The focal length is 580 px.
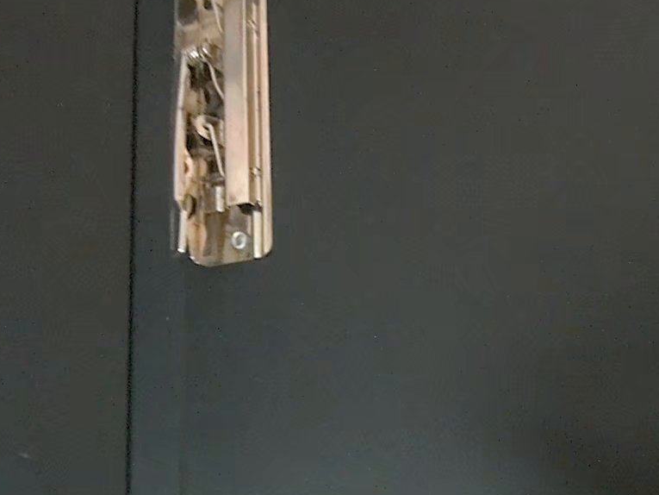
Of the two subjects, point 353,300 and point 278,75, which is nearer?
point 353,300

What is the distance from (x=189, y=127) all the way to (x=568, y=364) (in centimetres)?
15.0

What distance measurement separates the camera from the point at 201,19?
0.23m

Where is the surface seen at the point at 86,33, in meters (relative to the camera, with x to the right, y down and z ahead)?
(-0.074, -0.063, 0.225)

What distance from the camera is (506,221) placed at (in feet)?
0.51

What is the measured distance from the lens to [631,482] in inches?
4.85

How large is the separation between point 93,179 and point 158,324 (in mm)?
48

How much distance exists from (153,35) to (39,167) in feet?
0.22

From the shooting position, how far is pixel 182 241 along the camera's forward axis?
21.5 cm

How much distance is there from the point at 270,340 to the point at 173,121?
8.4 cm

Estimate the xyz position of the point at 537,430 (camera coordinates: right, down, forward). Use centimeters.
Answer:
(5.3, 4.4, 13.8)

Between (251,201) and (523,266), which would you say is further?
(251,201)

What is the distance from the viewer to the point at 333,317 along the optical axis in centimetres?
17.8

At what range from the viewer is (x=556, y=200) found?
0.15 metres

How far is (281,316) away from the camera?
0.19 metres

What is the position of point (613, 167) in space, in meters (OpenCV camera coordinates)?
(0.074, -0.020, 0.143)

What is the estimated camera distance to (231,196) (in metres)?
0.21

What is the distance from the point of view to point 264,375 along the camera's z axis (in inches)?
7.33

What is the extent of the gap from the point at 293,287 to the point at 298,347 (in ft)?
0.06

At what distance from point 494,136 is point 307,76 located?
6.9cm

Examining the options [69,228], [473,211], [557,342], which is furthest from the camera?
[69,228]

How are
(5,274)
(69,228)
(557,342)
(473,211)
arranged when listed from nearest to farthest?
1. (557,342)
2. (473,211)
3. (5,274)
4. (69,228)

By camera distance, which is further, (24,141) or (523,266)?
(24,141)
